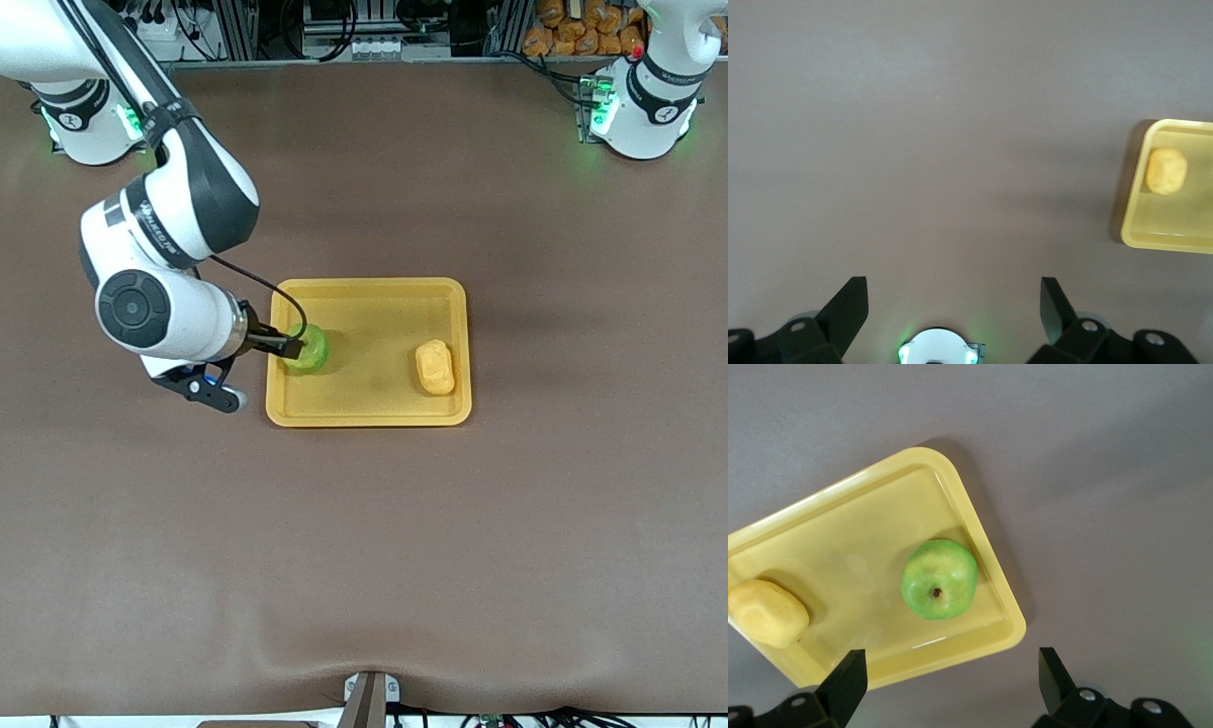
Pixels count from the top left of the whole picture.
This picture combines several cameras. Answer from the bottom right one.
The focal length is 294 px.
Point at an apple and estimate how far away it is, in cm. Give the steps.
Pixel: (939, 578)
Opposite edges: (936, 619), (942, 538)
Span in the image = sqrt((942 - 936)**2 + (619 - 538)**2) = 81 px
Physical span ~ 8.1 cm
Distance from the camera = focal length * physical span / span in the image = 294 * 8.1 / 81 = 29.4 cm
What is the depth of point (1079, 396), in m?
0.264
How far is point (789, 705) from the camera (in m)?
0.101
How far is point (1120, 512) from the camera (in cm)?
31.5
